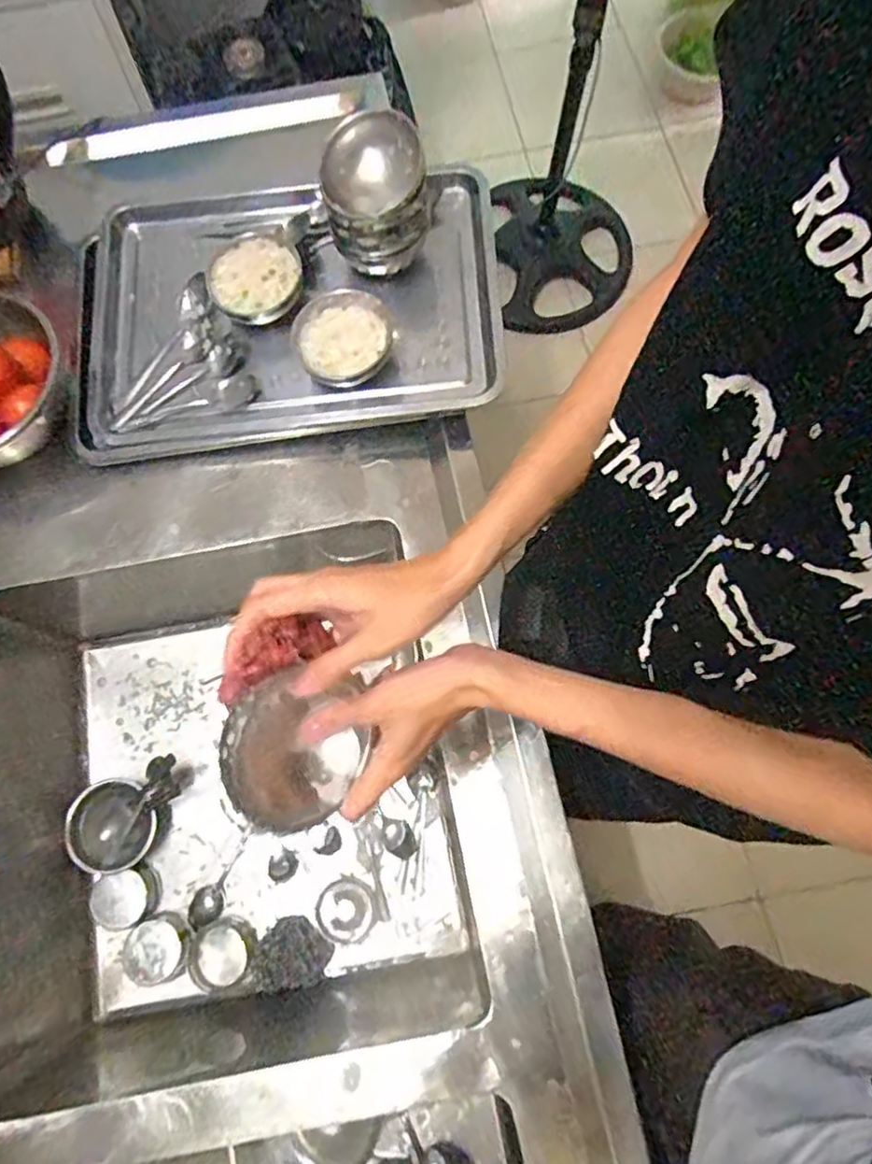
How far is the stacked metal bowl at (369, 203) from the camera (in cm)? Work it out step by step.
Edges: (364, 110), (385, 276)
Physical size: about 18.5 cm
Size in pixels = sqrt((385 - 364)^2 + (276 - 110)^2) = 167 px
Focal length: about 650 px
Depth = focal length * physical size / size in pixels = 650 * 18.5 / 167 = 72.0 cm
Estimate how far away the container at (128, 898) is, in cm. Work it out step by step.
Edges: (89, 898), (158, 898)
Physical size: about 9.2 cm
Size in pixels = 158 - 89 = 69 px
Depth = focal length * physical size / size in pixels = 650 * 9.2 / 69 = 86.7 cm
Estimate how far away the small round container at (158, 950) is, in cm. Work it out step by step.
Edges: (154, 916), (154, 986)
Physical size: about 8.9 cm
Size in pixels = 986 - 916 = 70 px
Depth = focal length * physical size / size in pixels = 650 * 8.9 / 70 = 82.6 cm
